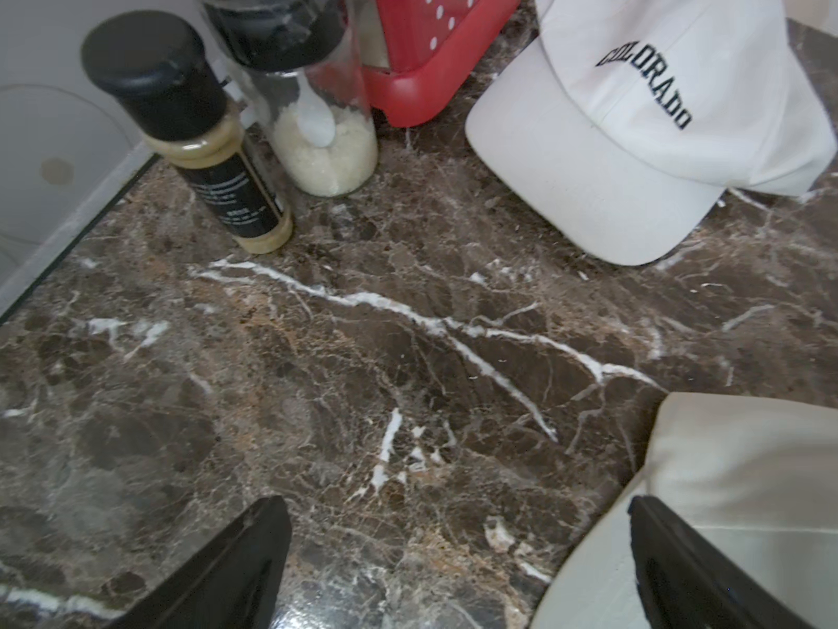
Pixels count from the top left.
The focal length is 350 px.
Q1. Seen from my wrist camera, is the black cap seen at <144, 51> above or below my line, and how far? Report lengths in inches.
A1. It's 4.3 inches up.

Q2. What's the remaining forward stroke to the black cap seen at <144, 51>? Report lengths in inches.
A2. I'd say 3.6 inches.

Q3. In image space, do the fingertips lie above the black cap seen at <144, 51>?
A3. No.

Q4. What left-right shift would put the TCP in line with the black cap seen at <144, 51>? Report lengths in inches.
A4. From here, 4.5 inches to the left.

